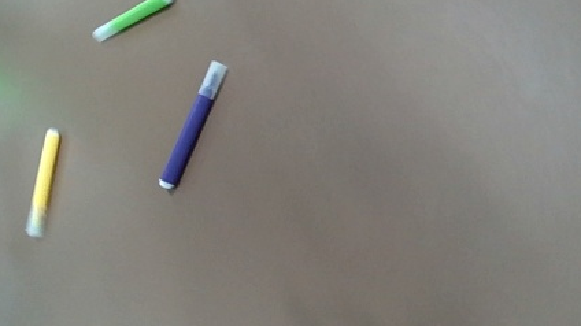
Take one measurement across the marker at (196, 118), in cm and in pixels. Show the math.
Real size ≈ 13.1 cm
Opposite edges: (166, 188), (221, 64)
Size in the image = sqrt((221 - 166)^2 + (188 - 64)^2) = 136 px
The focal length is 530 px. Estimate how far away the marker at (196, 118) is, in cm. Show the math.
Distance = focal length * real size / size in the image = 530 * 13.1 / 136 = 51.1 cm
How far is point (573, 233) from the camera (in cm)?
30.7
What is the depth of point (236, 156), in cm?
47.9
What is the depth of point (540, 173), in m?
0.33
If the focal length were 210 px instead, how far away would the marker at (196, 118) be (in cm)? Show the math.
Distance = focal length * real size / size in the image = 210 * 13.1 / 136 = 20.2 cm
